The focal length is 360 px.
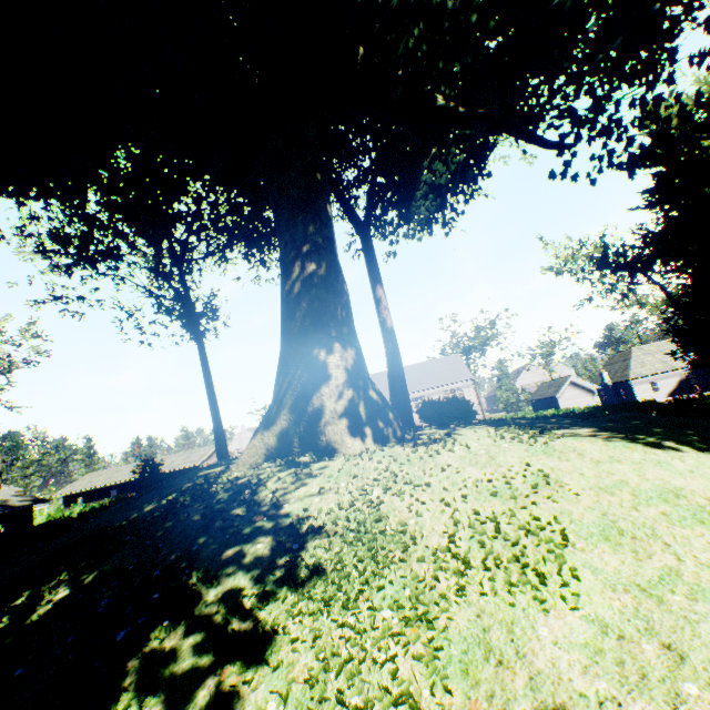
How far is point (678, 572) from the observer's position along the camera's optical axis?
3439 millimetres

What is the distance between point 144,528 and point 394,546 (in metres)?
6.45

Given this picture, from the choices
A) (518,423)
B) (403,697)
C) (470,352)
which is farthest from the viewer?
(470,352)

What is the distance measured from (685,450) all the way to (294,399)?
8030 millimetres

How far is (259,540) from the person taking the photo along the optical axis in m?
5.52

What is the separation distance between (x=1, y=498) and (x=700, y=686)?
41.3 meters

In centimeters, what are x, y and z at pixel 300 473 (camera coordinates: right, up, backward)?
(-118, -253, -761)

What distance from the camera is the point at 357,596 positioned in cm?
379

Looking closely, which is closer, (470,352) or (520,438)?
(520,438)

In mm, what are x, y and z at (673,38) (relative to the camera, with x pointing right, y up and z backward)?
(9728, 9661, -10828)

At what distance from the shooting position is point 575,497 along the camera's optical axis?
500 centimetres

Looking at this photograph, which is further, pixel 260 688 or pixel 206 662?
pixel 206 662

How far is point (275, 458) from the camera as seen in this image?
363 inches

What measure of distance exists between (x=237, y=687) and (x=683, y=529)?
5118 mm

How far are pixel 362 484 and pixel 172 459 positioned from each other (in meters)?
53.6

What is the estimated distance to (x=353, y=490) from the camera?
6398mm

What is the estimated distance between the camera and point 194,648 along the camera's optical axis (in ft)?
13.2

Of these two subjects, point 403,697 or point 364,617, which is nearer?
point 403,697

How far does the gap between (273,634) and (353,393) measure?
18.6 ft

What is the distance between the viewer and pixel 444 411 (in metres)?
14.4

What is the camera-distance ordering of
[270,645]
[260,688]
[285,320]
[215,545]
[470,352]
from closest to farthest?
1. [260,688]
2. [270,645]
3. [215,545]
4. [285,320]
5. [470,352]

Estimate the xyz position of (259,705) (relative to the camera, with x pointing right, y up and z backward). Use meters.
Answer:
(-0.84, -3.08, -3.12)

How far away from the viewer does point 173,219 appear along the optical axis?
20062 mm
